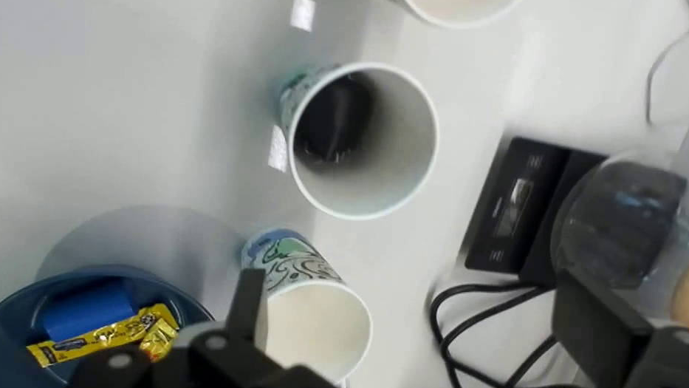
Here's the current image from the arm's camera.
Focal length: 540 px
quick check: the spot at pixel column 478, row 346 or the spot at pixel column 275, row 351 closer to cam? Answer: the spot at pixel column 275, row 351
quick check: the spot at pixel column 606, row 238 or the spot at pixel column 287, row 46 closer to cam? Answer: the spot at pixel column 287, row 46
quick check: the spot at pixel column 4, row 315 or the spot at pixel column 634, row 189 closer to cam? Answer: the spot at pixel column 4, row 315
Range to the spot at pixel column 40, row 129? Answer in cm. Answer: approx. 35.1 cm
